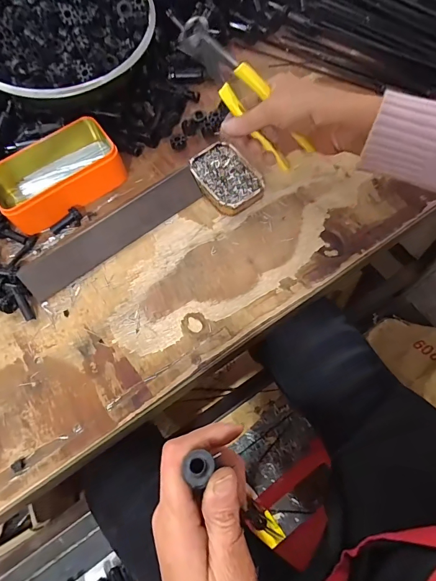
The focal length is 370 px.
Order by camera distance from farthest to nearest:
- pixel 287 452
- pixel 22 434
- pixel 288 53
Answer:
pixel 287 452 > pixel 288 53 > pixel 22 434

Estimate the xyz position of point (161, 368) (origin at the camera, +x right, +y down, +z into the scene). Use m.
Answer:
(-0.055, 0.077, 0.370)

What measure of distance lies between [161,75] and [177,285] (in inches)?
11.74

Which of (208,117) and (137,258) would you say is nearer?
(137,258)

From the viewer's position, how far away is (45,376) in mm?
375

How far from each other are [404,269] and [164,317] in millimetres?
837

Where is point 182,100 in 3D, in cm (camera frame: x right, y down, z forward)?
(-4.7, -24.9, 49.1)

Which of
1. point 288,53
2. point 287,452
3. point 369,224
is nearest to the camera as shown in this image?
point 369,224

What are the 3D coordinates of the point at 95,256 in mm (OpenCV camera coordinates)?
(-143, -40, 438)

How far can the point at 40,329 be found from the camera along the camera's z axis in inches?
15.54

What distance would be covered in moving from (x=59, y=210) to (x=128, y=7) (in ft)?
0.813

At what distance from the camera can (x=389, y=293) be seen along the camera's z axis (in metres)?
1.102

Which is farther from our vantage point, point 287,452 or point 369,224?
point 287,452

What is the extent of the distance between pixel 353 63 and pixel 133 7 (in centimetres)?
28.8

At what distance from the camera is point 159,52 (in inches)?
19.54

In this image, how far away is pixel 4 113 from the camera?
1.548 feet

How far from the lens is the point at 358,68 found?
50.0 centimetres

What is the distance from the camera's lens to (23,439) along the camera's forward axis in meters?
0.352

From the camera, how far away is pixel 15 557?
0.810m

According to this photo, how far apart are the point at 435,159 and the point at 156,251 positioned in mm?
281

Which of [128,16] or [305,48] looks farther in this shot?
[305,48]

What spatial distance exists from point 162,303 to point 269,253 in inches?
5.05

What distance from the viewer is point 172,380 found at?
366 millimetres
